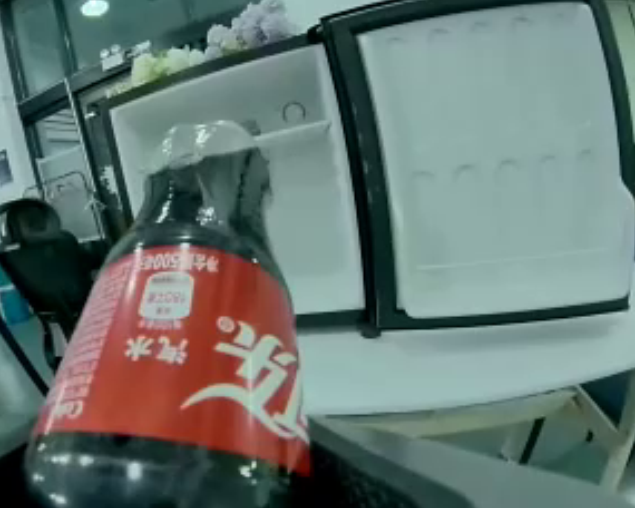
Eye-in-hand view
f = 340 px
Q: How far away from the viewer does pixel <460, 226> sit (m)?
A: Approximately 0.47 m
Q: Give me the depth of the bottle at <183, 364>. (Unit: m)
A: Approximately 0.07 m
